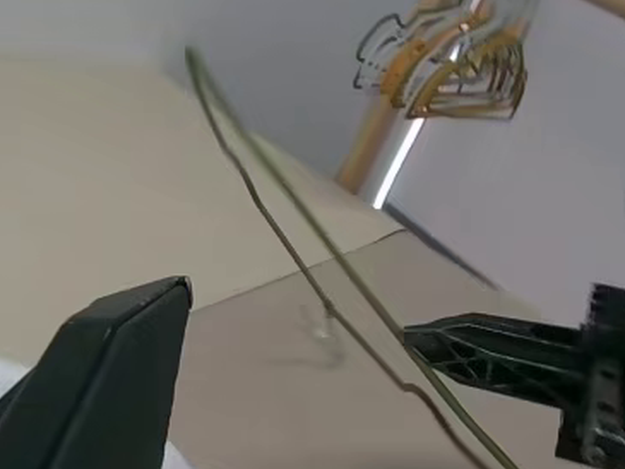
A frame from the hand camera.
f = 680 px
For this image, determine the depth of the surface at (x=528, y=180). Answer: 89.9 cm.
Depth of the surface at (x=310, y=315) minus depth of the surface at (x=586, y=365)? Answer: 23.6 cm.
Does the surface at (x=565, y=409) or the surface at (x=454, y=45) sit farther from the camera? Answer: The surface at (x=454, y=45).
I want to know how far the surface at (x=279, y=382) is from the camera. Answer: 39.7 cm.
